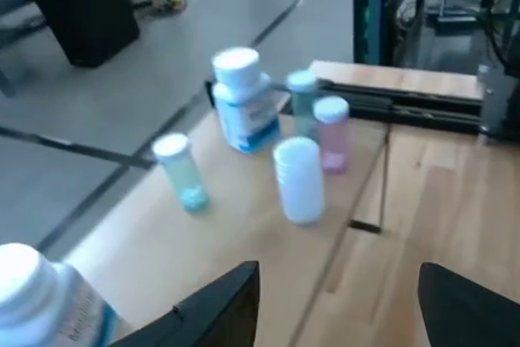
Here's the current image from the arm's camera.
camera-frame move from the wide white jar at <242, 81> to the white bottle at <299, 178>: 2 in to the right, 3 in down and 2 in back
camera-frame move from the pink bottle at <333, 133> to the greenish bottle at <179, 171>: 5 in to the left, 1 in down and 1 in back
